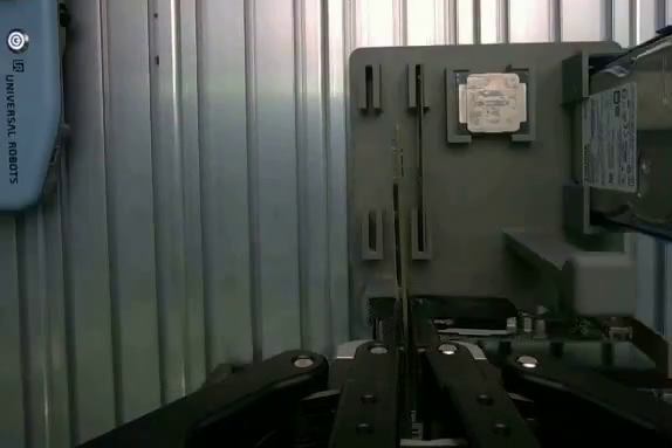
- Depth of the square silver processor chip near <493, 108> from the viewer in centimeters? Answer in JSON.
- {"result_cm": 33.6}
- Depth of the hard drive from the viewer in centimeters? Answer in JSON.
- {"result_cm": 22.9}
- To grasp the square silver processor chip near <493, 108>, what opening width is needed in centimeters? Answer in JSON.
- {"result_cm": 4.8}
